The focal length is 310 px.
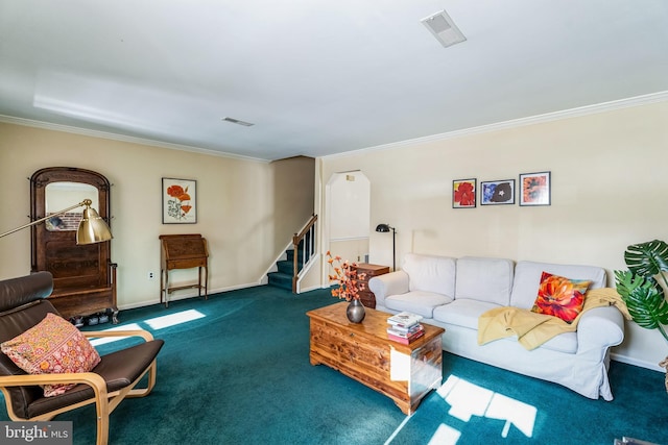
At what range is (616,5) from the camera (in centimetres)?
168

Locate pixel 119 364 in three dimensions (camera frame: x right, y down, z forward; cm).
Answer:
(-147, 97, 213)

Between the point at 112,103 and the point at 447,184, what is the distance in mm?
4033

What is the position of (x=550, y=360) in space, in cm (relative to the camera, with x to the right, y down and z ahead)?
(181, 115, 260)

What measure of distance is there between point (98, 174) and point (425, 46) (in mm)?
4443

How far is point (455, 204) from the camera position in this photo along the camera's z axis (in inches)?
164

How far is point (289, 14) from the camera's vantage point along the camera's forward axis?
1763mm

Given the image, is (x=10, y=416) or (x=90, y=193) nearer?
(x=10, y=416)

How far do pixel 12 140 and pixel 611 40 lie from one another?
5.95m

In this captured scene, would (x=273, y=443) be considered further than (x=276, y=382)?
No

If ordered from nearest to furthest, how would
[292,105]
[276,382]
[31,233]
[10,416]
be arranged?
[10,416] < [276,382] < [292,105] < [31,233]

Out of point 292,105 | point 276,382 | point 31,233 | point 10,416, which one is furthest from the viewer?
point 31,233

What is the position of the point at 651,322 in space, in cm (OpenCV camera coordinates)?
(230, 73, 225)

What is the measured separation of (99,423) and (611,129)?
478 centimetres

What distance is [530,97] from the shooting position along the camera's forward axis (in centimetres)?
296

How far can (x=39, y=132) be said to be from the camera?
3.94 meters

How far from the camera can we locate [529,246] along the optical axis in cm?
359

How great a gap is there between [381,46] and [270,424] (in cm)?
267

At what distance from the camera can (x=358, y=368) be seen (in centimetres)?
254

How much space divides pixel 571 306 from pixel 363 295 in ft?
7.65

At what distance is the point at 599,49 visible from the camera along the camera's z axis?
2.11m

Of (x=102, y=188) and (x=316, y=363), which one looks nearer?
(x=316, y=363)

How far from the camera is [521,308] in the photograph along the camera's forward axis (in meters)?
3.18
